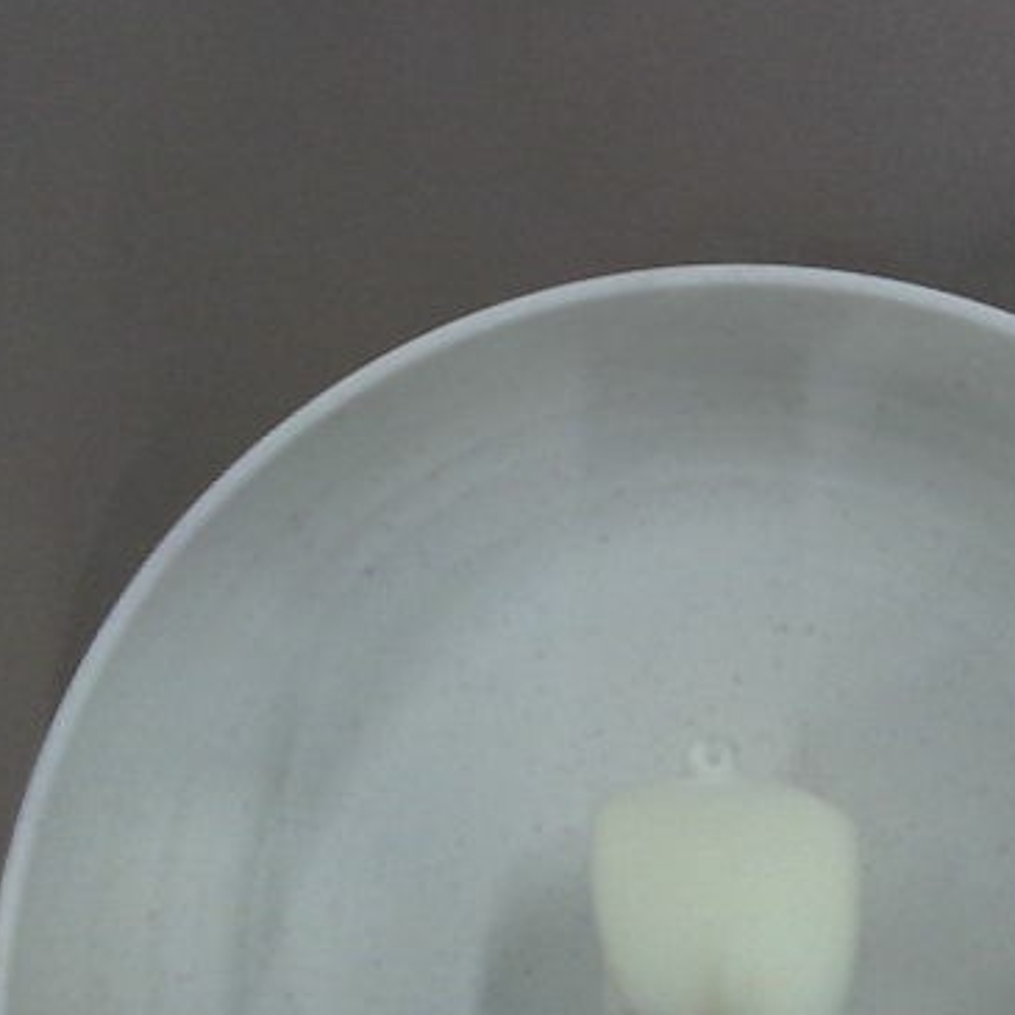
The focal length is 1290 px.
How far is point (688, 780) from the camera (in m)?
0.185
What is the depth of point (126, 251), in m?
0.211
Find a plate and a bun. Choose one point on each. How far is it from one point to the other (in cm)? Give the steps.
Plate: pixel (412, 599), depth ≈ 19.1 cm
Bun: pixel (729, 896), depth ≈ 15.8 cm
Gap in the image plane ≈ 5.3 cm
Depth gap = 19.1 - 15.8 = 3.3 cm
Total distance = sqrt(gap in the image plane^2 + depth gap^2) = sqrt(5.3^2 + 3.3^2) = 6.2 cm
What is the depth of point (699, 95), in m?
0.203
